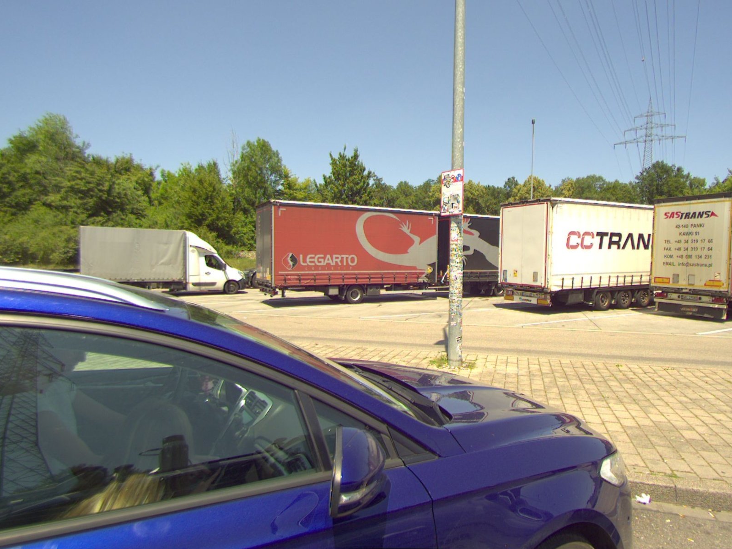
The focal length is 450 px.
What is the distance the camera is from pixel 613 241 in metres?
17.1

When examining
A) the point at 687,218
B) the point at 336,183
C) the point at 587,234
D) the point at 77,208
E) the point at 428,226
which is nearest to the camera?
the point at 687,218

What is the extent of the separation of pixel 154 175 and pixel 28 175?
463 inches

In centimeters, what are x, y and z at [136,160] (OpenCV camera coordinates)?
(-2495, -1196, 5121)

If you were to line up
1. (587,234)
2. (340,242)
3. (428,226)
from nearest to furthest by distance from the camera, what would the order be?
(587,234) < (340,242) < (428,226)

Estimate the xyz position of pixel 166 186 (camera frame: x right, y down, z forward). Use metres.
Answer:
(-18.47, -7.85, 43.34)

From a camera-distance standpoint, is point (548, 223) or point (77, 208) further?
point (77, 208)

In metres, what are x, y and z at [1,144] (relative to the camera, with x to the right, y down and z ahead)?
(-34.10, -11.67, 44.84)

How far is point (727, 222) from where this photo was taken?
1337cm

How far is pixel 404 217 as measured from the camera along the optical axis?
20193 mm

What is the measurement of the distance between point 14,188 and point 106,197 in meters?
10.5

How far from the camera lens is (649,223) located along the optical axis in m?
15.3

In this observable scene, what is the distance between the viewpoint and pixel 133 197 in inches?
1643

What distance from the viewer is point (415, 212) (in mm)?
20436

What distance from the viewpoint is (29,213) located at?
3685cm

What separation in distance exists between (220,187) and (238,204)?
340 inches

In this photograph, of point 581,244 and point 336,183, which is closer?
point 581,244

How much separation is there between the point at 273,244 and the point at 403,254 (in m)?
5.83

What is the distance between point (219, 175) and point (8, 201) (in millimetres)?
17169

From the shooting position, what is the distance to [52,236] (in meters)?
30.2

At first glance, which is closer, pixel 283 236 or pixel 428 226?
pixel 283 236

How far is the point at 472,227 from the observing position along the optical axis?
72.0ft

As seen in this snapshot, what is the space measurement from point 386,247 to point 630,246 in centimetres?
1000
